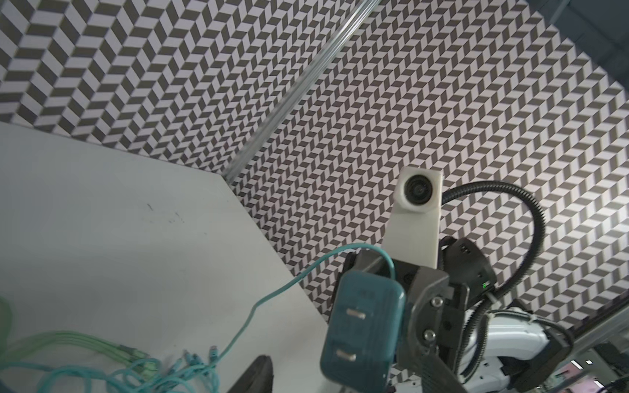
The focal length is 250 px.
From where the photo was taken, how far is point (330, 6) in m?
0.739

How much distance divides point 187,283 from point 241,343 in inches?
5.69

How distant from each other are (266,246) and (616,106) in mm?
983

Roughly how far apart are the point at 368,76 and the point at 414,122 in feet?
0.661

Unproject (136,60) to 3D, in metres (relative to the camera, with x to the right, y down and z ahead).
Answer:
(-0.337, -0.240, 0.555)

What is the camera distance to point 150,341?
36.1 cm

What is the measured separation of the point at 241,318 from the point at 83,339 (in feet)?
0.775

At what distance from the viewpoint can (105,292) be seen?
0.375 meters

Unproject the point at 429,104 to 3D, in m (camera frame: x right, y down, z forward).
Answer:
(0.341, -0.249, 0.719)

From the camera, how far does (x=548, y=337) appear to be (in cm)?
32.4

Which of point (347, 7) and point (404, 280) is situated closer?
point (404, 280)

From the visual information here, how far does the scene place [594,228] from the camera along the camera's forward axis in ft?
1.773

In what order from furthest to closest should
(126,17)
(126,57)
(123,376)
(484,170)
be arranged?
(484,170) > (126,57) > (126,17) > (123,376)

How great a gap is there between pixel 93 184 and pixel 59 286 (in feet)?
0.709

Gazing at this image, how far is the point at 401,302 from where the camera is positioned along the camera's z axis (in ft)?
0.342

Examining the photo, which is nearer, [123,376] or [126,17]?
[123,376]

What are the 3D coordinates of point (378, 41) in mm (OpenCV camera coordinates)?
(203, -439, 793)

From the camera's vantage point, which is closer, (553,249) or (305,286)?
(553,249)

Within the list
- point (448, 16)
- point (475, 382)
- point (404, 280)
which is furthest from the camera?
point (448, 16)

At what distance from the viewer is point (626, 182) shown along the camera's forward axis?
527 millimetres

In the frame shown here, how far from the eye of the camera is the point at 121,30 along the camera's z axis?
1.689 feet

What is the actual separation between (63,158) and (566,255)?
3.655ft

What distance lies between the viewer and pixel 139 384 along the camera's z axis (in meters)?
0.315
